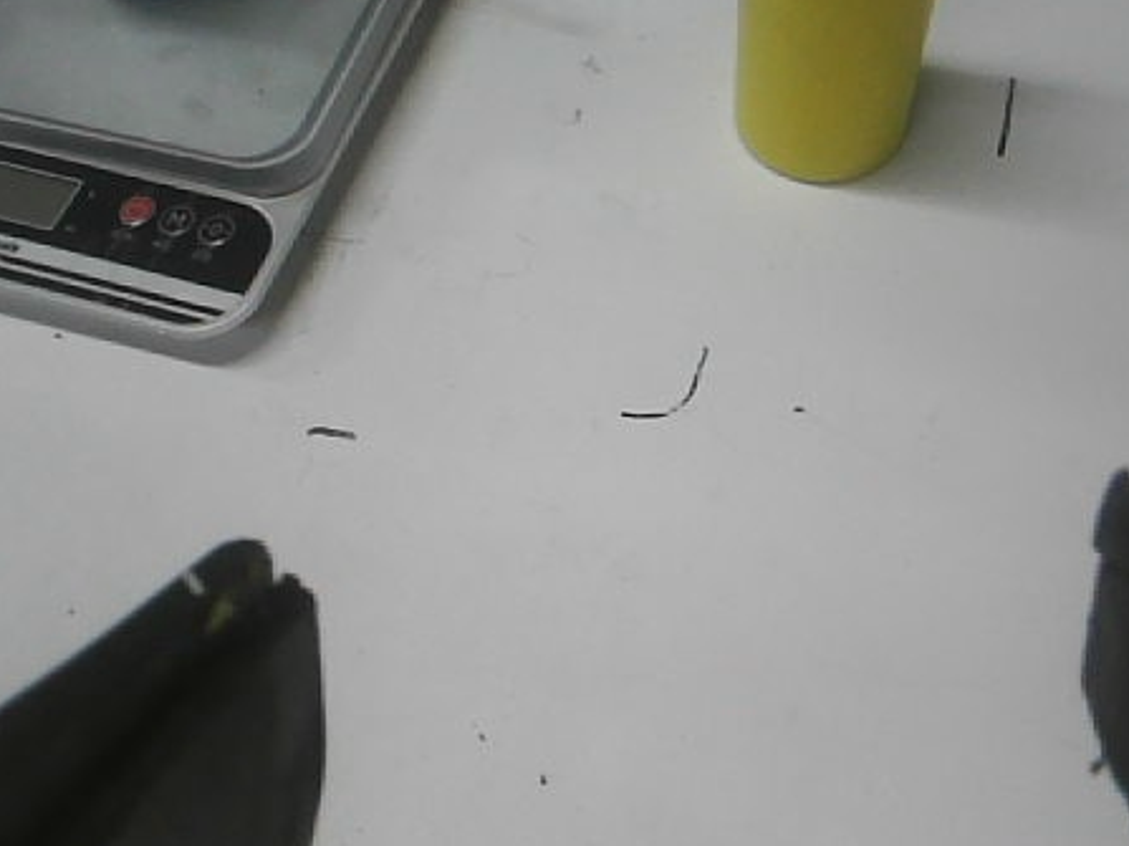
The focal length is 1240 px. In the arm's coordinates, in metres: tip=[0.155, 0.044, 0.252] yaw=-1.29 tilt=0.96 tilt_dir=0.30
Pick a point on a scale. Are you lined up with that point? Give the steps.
Scale: at (117, 170)
Where the gripper would land, going straight down: below the image
Gap right in the image ≈ -0.198 m
Gap up in the image ≈ 0.234 m
Image right, in the arm's axes = (cos(yaw), sin(yaw)) = (cos(-1.29), sin(-1.29)) = (0.277, -0.961)
Image up, in the arm's axes = (-sin(yaw), cos(yaw)) = (0.961, 0.277)
Move = gap right × image right + gap up × image up = -0.198 × (0.277, -0.961) + 0.234 × (0.961, 0.277) = (0.170, 0.255) m
Target = tip + move = (0.155, 0.044) + (0.170, 0.255) = (0.325, 0.299) m
Distance to move = √(0.170² + 0.255²) = 0.306 m
Lined up (within 0.02 m)? 0.306 ≥ 0.02, so no
